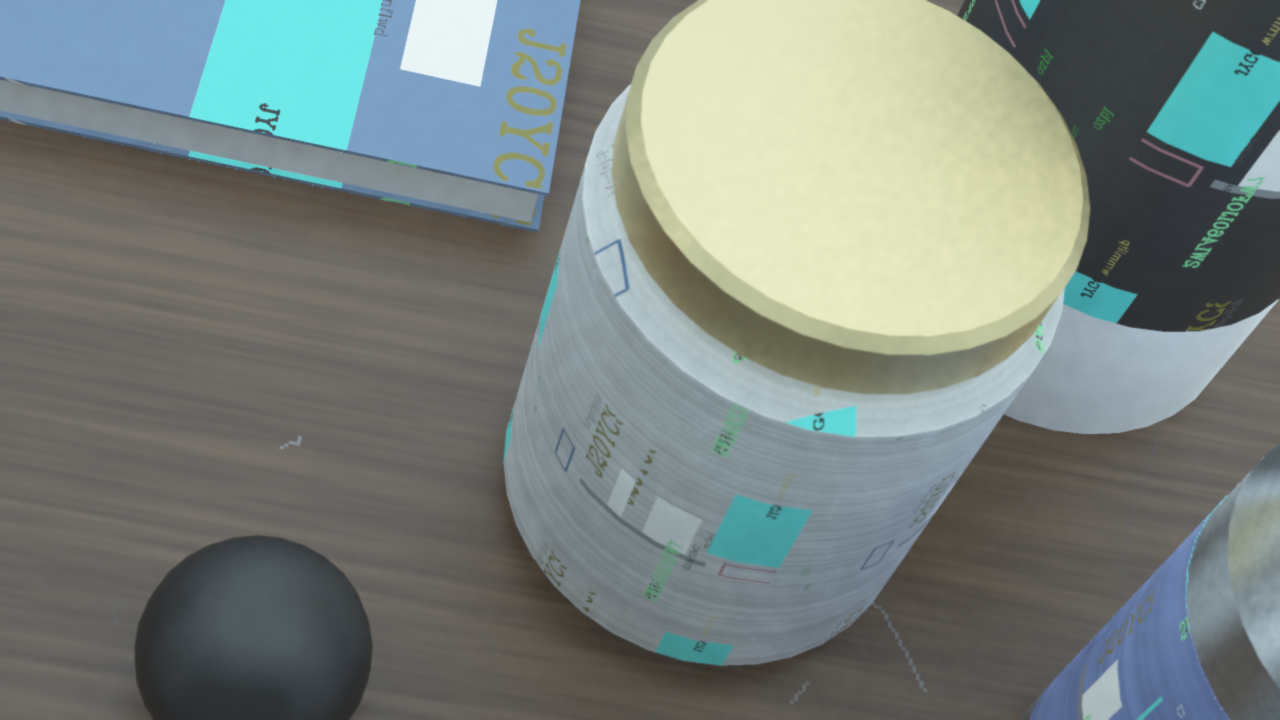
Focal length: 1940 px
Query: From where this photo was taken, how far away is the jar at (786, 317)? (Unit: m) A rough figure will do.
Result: 0.28 m
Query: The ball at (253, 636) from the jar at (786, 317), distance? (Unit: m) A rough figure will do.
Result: 0.10 m
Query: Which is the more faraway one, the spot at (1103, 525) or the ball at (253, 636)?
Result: The spot at (1103, 525)
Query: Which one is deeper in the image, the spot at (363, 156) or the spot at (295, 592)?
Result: The spot at (363, 156)
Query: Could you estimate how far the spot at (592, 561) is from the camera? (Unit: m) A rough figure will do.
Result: 0.35 m
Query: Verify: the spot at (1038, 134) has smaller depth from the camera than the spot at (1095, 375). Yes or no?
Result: Yes
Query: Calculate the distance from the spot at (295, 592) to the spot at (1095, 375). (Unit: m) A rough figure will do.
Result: 0.17 m
